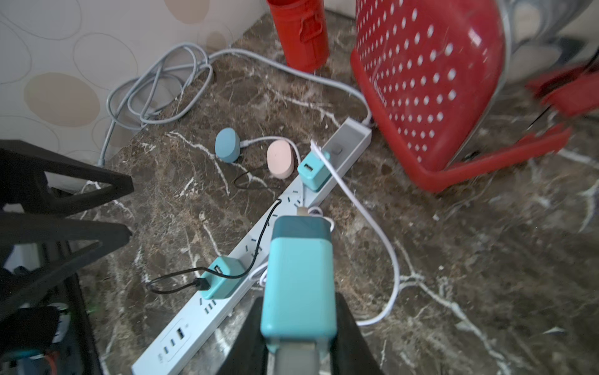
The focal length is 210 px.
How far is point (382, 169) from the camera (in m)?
0.309
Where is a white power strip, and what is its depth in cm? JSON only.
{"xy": [200, 317], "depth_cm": 26.5}
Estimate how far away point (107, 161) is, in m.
0.518
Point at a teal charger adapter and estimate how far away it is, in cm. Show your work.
Location: (313, 171)
Opposite edges: (303, 183), (322, 162)
Apparent span = √((322 - 303)² + (183 - 162)²) = 28 px
Physical span ≈ 3.3 cm
Depth = focal length × physical span / apparent span = 210 × 3.3 / 28 = 24.8 cm
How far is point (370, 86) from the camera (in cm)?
32.2
